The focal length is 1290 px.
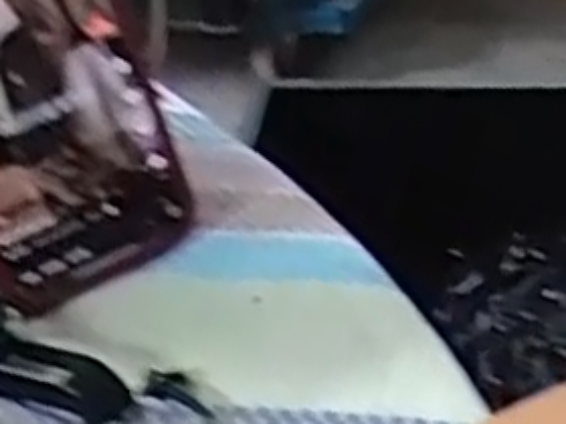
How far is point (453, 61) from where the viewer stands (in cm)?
217.6

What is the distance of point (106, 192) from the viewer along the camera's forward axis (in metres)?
0.44

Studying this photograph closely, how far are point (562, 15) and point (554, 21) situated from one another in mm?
54

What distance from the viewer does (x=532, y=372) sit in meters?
1.38

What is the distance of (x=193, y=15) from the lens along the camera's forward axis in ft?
6.88

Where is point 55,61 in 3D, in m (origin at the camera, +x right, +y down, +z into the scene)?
(-0.076, -0.050, 0.434)

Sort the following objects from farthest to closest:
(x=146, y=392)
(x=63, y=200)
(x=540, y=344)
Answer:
1. (x=540, y=344)
2. (x=63, y=200)
3. (x=146, y=392)

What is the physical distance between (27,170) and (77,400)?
0.272 ft

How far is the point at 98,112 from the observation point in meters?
0.44

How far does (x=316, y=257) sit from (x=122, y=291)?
0.07m

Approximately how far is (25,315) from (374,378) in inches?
4.73

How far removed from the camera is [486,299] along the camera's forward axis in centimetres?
147.6

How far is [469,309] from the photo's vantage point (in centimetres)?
149.2

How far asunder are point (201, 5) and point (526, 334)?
918 mm

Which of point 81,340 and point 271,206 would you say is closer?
point 81,340

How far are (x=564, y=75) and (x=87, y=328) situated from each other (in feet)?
5.74

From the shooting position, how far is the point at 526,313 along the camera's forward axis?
1.43 meters

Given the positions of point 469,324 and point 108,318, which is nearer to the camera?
point 108,318

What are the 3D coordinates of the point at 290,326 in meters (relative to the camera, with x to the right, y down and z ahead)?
(0.002, 0.037, 0.422)

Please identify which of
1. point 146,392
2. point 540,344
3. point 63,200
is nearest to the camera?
point 146,392

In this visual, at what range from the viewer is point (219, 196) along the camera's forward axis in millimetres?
480

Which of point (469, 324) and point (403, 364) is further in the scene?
point (469, 324)

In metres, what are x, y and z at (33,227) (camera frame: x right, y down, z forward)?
(-0.082, 0.005, 0.431)
